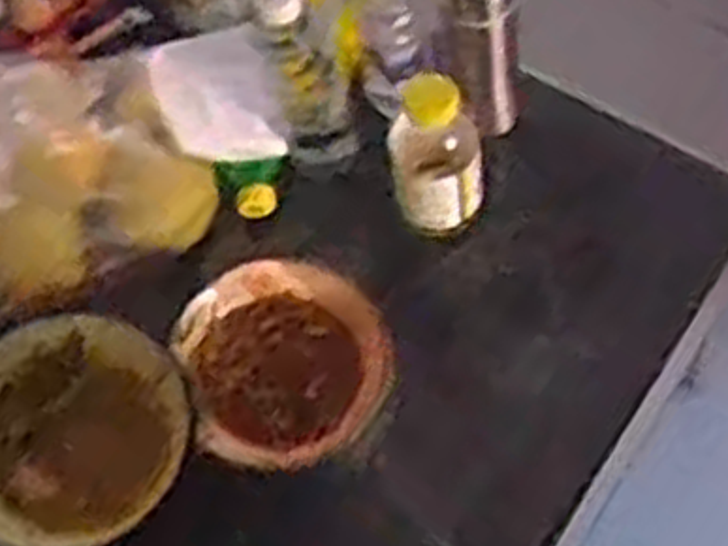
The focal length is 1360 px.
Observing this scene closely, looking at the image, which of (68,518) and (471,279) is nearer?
(68,518)

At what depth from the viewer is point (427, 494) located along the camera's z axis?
106.4 centimetres

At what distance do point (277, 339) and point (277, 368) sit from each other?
0.073ft

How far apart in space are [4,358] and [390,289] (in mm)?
308

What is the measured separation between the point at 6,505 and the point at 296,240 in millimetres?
308

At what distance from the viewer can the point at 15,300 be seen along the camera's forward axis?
1.097m

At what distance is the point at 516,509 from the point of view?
1.103 m

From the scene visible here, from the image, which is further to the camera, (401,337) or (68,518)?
(401,337)

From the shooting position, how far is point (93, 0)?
1193 millimetres

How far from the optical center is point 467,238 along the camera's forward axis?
1.109 metres

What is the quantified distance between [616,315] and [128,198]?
15.79 inches

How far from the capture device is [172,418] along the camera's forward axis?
1.027 meters

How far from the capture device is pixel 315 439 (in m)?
1.050

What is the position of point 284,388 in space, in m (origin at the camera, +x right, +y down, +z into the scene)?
(-0.062, 0.090, 1.062)

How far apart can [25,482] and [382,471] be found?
0.271m

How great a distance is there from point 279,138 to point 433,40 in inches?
5.78

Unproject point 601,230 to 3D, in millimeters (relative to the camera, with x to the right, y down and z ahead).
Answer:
(195, -35, 1116)

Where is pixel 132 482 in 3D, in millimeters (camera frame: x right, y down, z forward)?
(-173, 157, 1021)

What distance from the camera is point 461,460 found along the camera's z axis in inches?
43.93

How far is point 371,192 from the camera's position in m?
1.111
